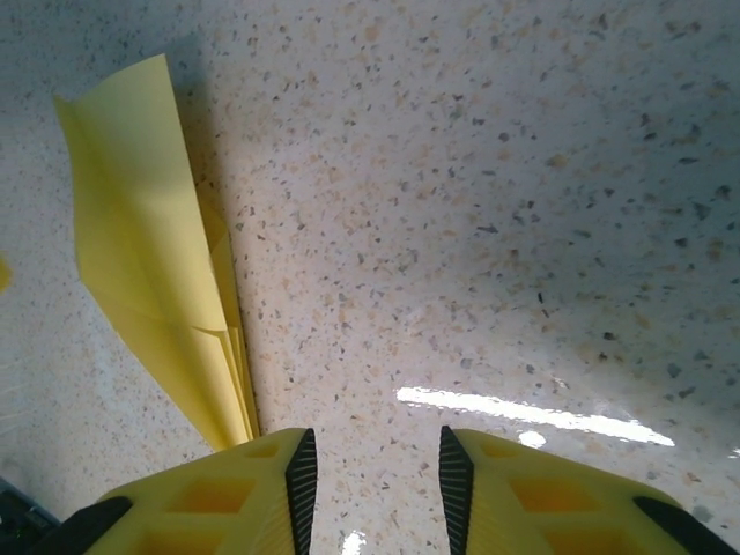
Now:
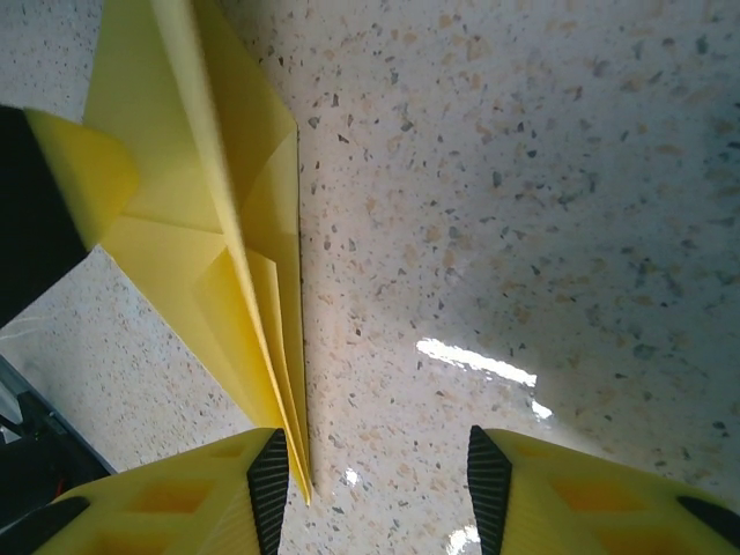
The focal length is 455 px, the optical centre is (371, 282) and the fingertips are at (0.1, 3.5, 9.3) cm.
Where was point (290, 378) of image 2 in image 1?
[249, 420]
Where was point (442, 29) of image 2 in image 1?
[312, 163]
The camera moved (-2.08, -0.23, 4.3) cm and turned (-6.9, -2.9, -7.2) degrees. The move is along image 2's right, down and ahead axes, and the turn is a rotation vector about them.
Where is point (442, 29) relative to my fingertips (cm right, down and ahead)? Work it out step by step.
Match in image 1: (312, 163)
Lens distortion: small
Corrected for the turn = (312, 163) rotated by (6.9, 2.9, 7.2) degrees = (353, 98)
Parallax in x = 353 - 442 = -89 px
Pixels from centre = 353 - 371 = -18 px
Depth = (focal length * move right - pixels from centre * move ahead) / parallax = (455 * (-2.08) - (-18) * 4.3) / (-89) = (-946.4 - (-77.4)) / (-89) = -869 / (-89) = 9.8 cm
Right of the camera = (x - centre x) * depth / focal length = (442 - 371) * 9.8 / 455 = 1.5 cm
Down from the camera = (y - centre y) * depth / focal length = (29 - 282) * 9.8 / 455 = -5.4 cm
Offset = (right, down, depth) - fingertips = (1.5, -5.4, 9.8) - (0.1, 3.5, 9.3) = (1.4, -8.9, 0.5) cm
Between the fingers? no
